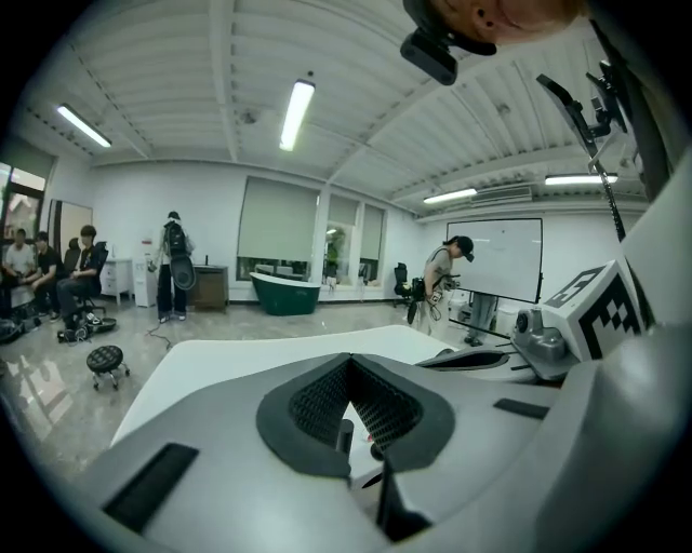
(1) Of the green tub at [287, 292] and the surface at [477, 317], which one is farther from the camera?
Solution: The green tub at [287, 292]
(2) Based on this photo, what's the distance between the green tub at [287, 292] and the surface at [334, 205]?
Solution: 7.3 ft
(3) How far is the surface at [245, 142] away from the surface at [381, 198]?
Solution: 10.2 ft
(4) What's the distance from my viewpoint to the surface at [257, 281]?
Solution: 7.8 ft
